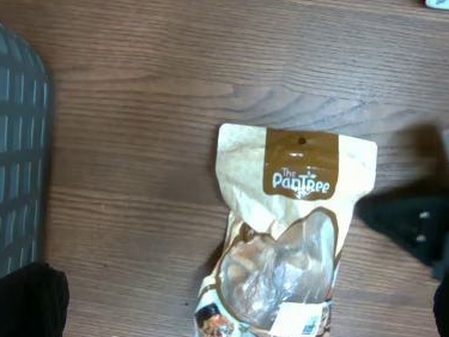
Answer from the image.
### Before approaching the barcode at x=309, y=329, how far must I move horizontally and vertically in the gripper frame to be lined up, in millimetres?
62 mm right; 252 mm down.

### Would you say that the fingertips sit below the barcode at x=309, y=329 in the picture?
No.

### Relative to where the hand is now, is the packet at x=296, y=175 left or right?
Right.

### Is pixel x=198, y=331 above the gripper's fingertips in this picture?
No.

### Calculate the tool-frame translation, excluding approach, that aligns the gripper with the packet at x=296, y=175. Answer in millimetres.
47 mm right; 114 mm down.

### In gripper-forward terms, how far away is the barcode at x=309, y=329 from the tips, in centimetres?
Approx. 19.1 cm.

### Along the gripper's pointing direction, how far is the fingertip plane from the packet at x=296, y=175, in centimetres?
Approx. 25.1 cm.

